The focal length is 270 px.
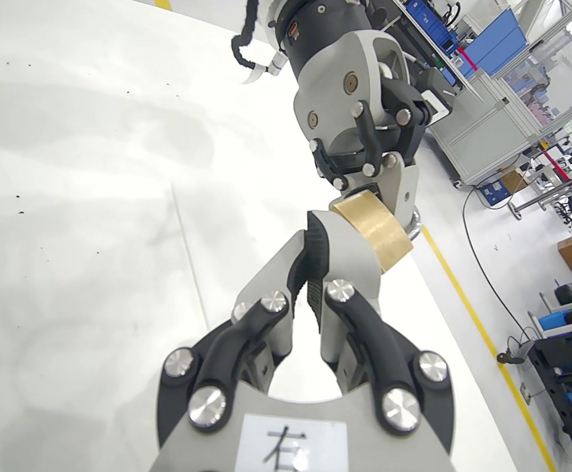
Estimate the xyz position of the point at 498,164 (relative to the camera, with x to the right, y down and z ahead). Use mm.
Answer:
(2053, -680, 2373)

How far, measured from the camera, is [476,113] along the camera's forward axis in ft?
7.95

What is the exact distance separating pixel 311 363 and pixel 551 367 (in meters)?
2.24

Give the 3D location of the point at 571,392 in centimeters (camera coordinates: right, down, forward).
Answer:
(191.2, 105.2, 153.6)

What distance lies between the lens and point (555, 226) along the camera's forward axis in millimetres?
3985

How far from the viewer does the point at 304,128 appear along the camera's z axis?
190 mm

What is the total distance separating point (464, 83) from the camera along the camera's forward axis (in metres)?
2.17

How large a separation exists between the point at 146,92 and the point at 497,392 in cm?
221.0

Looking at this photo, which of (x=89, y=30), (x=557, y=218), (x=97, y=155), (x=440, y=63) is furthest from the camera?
(x=557, y=218)

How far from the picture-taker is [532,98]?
2.21m

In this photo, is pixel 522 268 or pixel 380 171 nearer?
pixel 380 171

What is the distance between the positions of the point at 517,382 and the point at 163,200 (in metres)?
2.42

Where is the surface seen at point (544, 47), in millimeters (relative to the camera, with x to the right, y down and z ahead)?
(2259, -1653, 1993)

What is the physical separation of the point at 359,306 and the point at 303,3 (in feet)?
0.58

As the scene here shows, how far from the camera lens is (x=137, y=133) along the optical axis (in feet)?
1.05

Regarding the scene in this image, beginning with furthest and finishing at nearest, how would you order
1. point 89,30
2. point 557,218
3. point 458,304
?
1. point 557,218
2. point 458,304
3. point 89,30

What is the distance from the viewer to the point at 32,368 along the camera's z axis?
0.19 m

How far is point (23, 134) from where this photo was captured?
0.845ft

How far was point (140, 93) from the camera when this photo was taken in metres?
0.35

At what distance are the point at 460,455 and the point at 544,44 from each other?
3237 millimetres

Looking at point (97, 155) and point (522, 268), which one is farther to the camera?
point (522, 268)

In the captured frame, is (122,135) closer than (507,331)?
Yes

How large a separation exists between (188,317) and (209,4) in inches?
100.41
